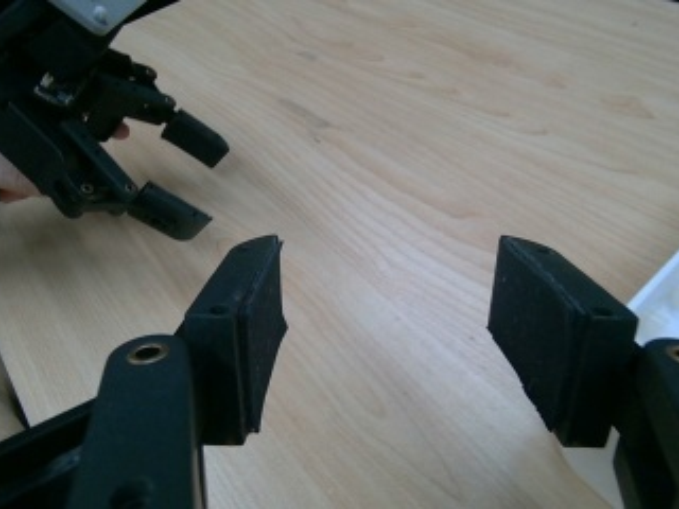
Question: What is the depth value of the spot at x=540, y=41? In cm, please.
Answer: 40

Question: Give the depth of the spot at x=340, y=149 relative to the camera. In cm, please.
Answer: 34

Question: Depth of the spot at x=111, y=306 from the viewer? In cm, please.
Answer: 28

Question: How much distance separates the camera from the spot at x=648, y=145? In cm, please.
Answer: 31

